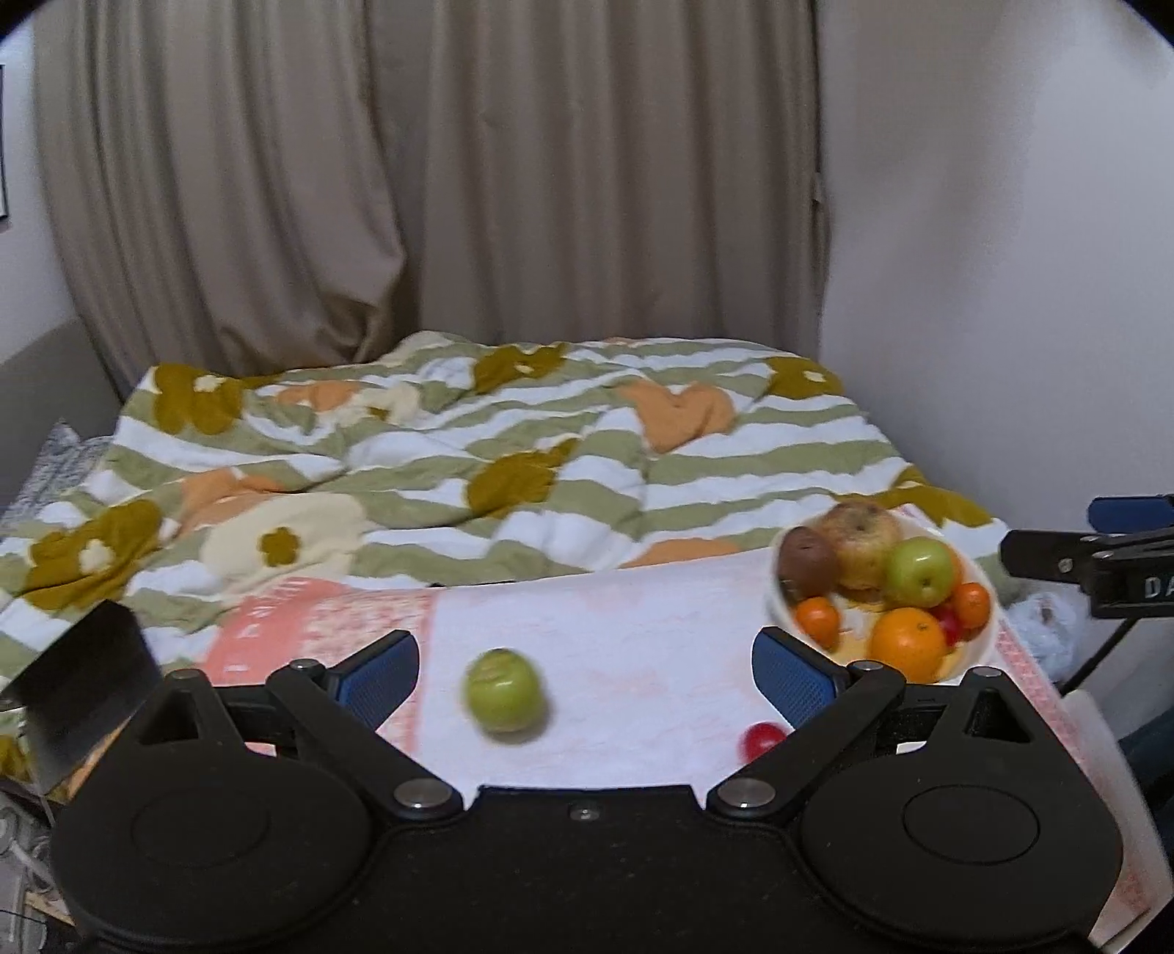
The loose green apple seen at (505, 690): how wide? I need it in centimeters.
5.0 cm

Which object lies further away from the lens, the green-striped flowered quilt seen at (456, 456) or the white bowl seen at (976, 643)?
The green-striped flowered quilt

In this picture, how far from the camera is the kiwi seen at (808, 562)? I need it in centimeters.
36.1 cm

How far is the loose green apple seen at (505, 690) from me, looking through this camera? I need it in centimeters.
30.9 cm

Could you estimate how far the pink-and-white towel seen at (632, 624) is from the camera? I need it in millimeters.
400 mm

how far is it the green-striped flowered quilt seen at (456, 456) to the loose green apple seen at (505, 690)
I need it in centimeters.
64.6 cm

